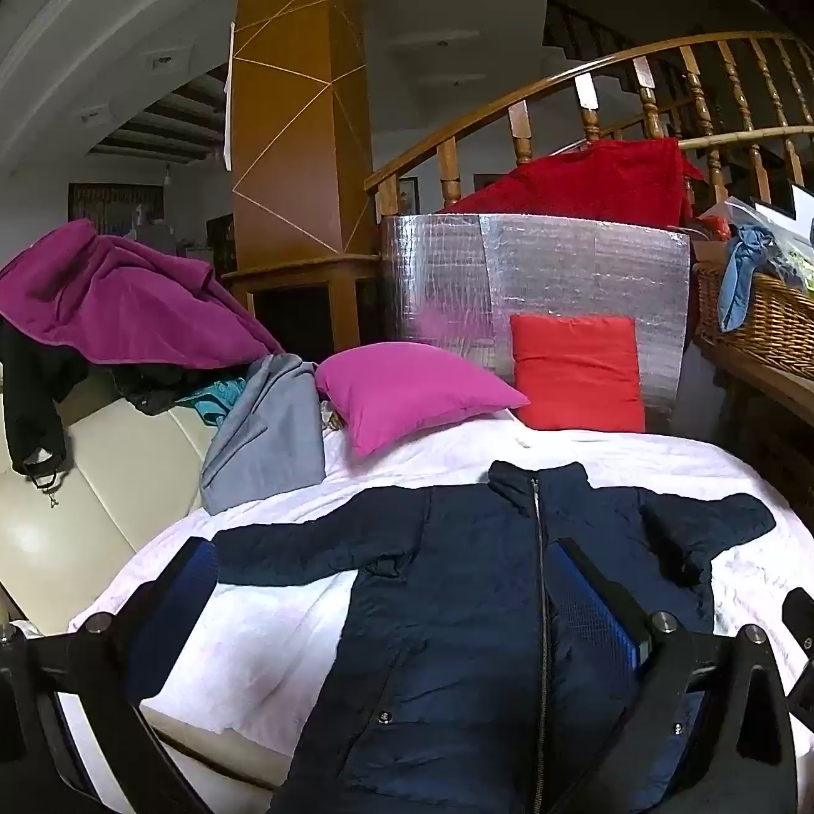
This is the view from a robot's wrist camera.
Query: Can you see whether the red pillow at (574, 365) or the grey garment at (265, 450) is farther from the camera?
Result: red pillow
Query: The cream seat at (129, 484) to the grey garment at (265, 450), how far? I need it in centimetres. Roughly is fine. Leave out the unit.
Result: 29
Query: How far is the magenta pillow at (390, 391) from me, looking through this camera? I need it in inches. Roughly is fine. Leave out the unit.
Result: 29
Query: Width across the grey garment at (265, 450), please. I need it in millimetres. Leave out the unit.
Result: 234
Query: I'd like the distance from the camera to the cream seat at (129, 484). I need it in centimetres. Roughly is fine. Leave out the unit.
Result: 58
